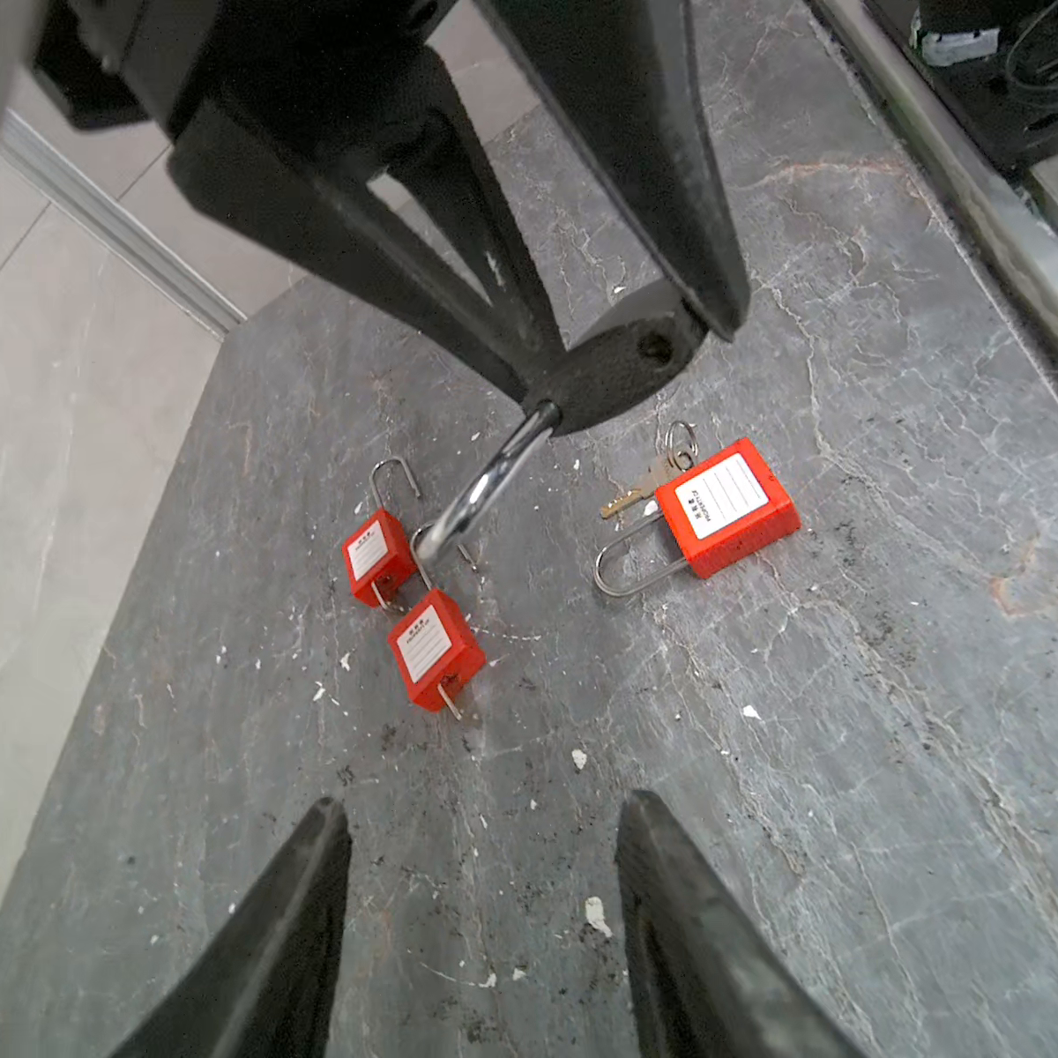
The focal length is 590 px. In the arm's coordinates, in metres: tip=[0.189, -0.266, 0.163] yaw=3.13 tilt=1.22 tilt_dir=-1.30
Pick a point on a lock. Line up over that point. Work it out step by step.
Lock: at (726, 509)
Where the gripper would land: (762, 918)
Gap right in the picture ≈ 0.030 m, ignoring height (the point only appears left of the landing spot because of the viewpoint)
Gap up in the picture ≈ 0.128 m
Picture right, in the arm's axes = (cos(yaw), sin(yaw)) = (cos(3.13), sin(3.13)) = (-1.000, 0.012)
Picture up, in the arm's axes = (-sin(yaw), cos(yaw)) = (-0.012, -1.000)
Move = gap right * picture right + gap up * picture up = 0.030 * (-1.000, 0.012) + 0.128 * (-0.012, -1.000) = (-0.032, -0.128) m
Target = tip + move = (0.189, -0.266) + (-0.032, -0.128) = (0.157, -0.394) m
Length of the move = sqrt((-0.032)^2 + (-0.128)^2) = 0.132 m
Lined up before moving (within 0.02 m)? 0.132 >= 0.02, so no
